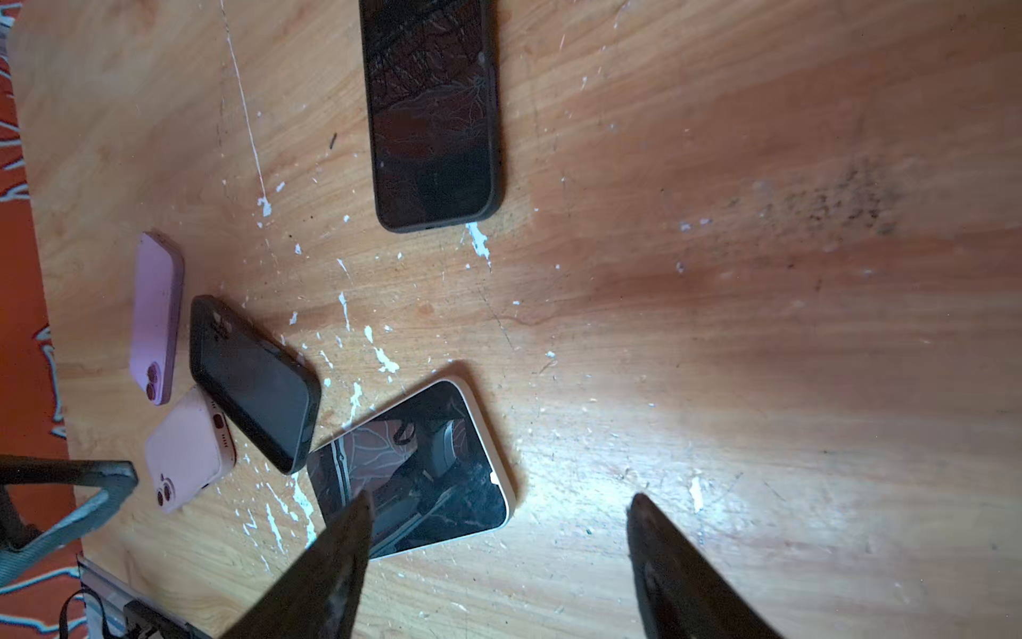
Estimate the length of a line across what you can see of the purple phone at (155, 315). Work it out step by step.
Real span: about 14.6 cm
Edges: (150, 401), (161, 239)
Apparent span = sqrt((161 - 150)^2 + (401 - 239)^2) = 162 px
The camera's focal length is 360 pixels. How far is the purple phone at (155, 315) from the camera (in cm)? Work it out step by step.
Distance from the camera = focal length * real span / apparent span = 360 * 14.6 / 162 = 32.4 cm
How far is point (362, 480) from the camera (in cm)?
21.3
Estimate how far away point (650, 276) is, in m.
0.139
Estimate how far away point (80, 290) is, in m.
0.447
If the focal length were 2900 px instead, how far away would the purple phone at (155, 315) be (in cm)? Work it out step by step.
Distance from the camera = focal length * real span / apparent span = 2900 * 14.6 / 162 = 261.4 cm
